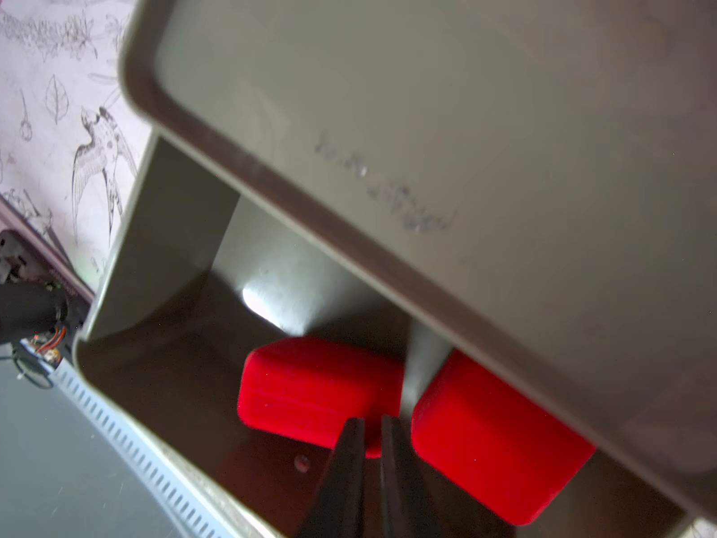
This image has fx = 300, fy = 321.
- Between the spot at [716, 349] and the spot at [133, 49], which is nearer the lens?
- the spot at [716, 349]
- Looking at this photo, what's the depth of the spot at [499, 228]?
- 7.9 cm
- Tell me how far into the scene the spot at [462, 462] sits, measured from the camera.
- 12.2 cm
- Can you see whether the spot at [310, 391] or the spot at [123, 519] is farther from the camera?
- the spot at [123, 519]
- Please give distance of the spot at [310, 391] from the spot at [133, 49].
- 11.8 cm
